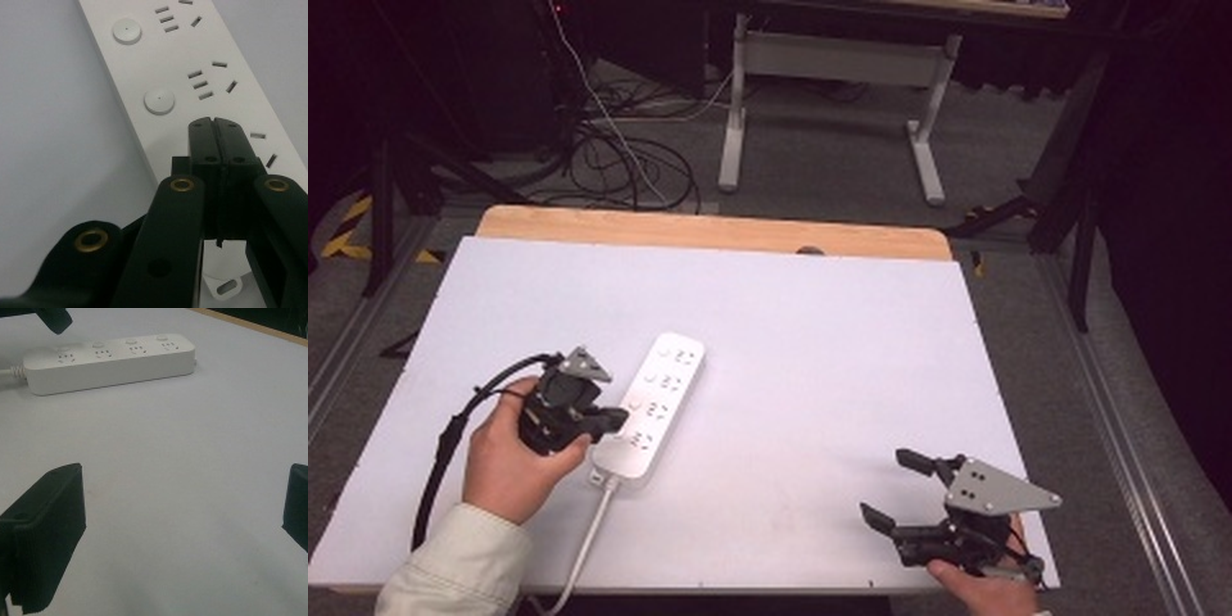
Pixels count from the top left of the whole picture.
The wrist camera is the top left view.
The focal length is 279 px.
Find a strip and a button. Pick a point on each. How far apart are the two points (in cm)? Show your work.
Strip: at (196, 82), depth ≈ 13.9 cm
Button: at (158, 100), depth ≈ 13.3 cm
Offset in the image plane ≈ 2.1 cm
Depth offset = 13.9 - 13.3 = 0.6 cm
Total distance = √(offset in the image plane² + depth offset²) = √(2.1² + 0.6²) = 2.2 cm
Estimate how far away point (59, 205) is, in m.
0.147
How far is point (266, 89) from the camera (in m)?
0.177
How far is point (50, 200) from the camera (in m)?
0.147
